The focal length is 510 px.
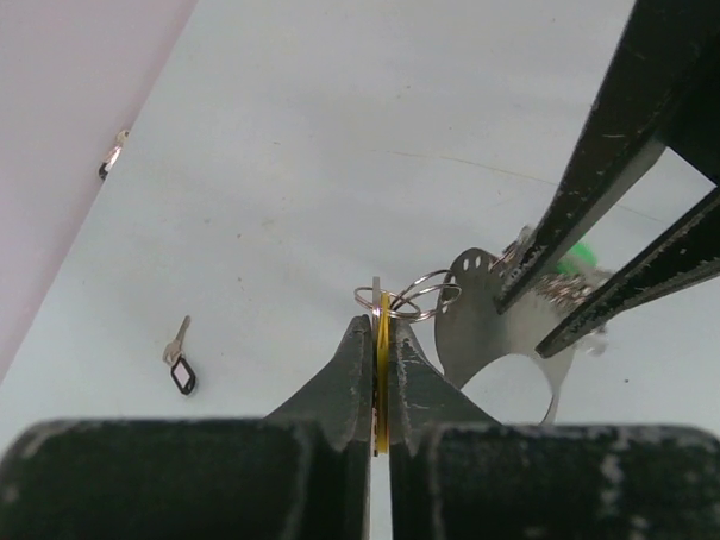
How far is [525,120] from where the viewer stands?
16.59 inches

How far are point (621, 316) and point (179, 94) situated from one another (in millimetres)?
553

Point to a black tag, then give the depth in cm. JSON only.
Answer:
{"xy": [179, 362], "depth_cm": 53.1}

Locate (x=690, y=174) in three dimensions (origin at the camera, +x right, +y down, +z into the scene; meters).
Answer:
(0.239, -0.069, 0.353)

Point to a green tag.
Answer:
(584, 258)

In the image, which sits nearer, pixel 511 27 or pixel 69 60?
pixel 511 27

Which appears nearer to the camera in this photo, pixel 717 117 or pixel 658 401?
pixel 717 117

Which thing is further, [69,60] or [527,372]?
[69,60]

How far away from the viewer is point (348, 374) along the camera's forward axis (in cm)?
9.9

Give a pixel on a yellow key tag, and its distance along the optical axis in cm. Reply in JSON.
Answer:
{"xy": [381, 349], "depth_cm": 11.5}

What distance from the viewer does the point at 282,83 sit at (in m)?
0.56

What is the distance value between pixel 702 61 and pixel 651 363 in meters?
0.29

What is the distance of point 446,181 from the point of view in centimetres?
44.2

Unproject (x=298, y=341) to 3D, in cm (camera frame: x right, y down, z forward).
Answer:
(-5.6, 6.6, 47.3)

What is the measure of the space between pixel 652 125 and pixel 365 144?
39.3 cm

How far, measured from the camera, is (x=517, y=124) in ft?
1.39

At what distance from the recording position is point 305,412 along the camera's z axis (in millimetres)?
82

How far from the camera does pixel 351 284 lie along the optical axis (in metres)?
0.46

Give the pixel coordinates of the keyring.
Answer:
(477, 324)

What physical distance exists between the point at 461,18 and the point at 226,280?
1.126 ft

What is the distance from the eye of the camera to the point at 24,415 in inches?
24.58
